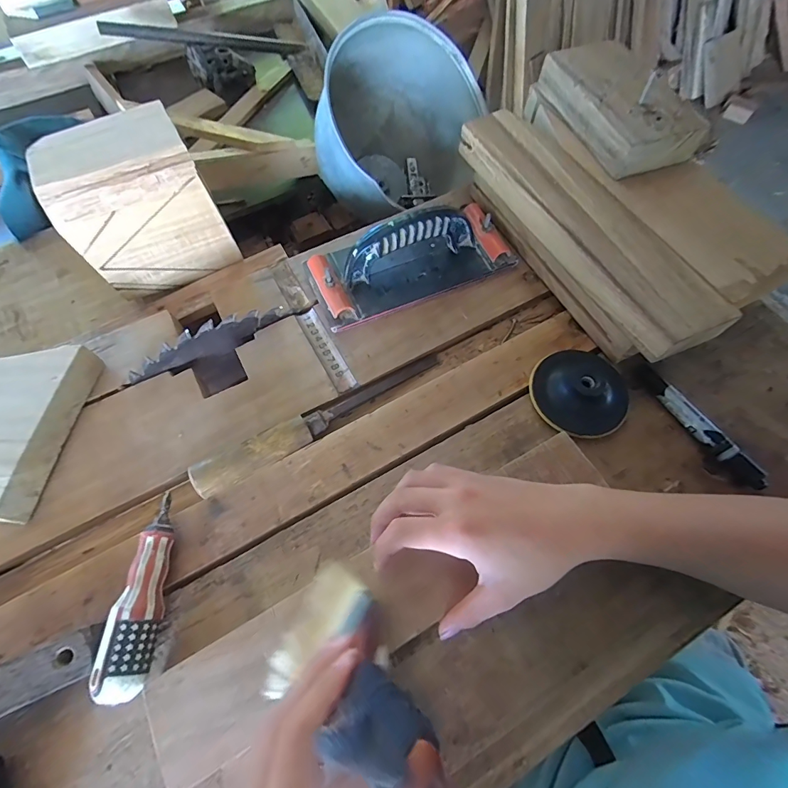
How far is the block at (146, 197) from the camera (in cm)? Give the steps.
Edges: (86, 121), (172, 288)
Real size across the line of sight ≈ 19.7 cm
Size in pixels = √((172 − 86)² + (288 − 121)²) = 188 px
Focal length ≈ 400 px
Depth = focal length × real size ÷ size in pixels = 400 × 19.7 ÷ 188 = 41.9 cm
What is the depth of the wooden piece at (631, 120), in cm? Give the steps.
Edges: (560, 50), (675, 164)
Real size across the line of sight ≈ 17.0 cm
Size in pixels = √((675 − 560)² + (164 − 50)²) = 162 px
Depth = focal length × real size ÷ size in pixels = 400 × 17.0 ÷ 162 = 42.0 cm
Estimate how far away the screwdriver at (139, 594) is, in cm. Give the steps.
Edges: (170, 492), (107, 706)
Real size across the line of sight ≈ 17.1 cm
Size in pixels = √((170 − 107)² + (706 − 492)²) = 223 px
Depth = focal length × real size ÷ size in pixels = 400 × 17.1 ÷ 223 = 30.7 cm
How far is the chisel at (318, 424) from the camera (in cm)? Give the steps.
Edges: (192, 486), (439, 361)
Real size across the line of sight ≈ 25.8 cm
Size in pixels = √((439 − 192)² + (486 − 361)²) = 277 px
Depth = focal length × real size ÷ size in pixels = 400 × 25.8 ÷ 277 = 37.3 cm
